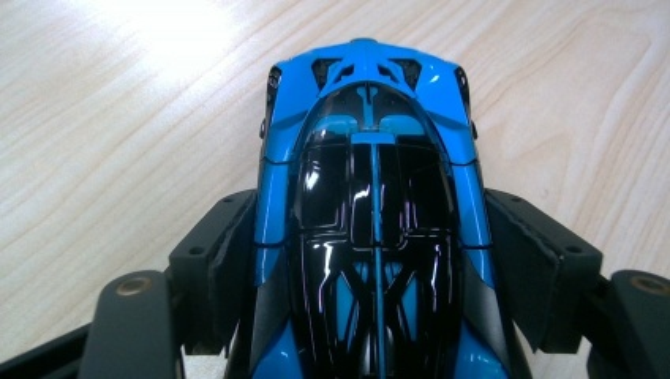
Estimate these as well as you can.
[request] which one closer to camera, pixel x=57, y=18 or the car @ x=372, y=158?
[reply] car @ x=372, y=158
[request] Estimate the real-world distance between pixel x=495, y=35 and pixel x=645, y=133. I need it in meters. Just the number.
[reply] 0.072
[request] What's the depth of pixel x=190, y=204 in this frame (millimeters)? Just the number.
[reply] 121
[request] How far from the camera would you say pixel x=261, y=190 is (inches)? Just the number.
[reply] 3.5
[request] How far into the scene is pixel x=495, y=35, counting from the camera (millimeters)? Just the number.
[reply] 155
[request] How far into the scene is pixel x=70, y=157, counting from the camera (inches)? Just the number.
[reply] 5.1
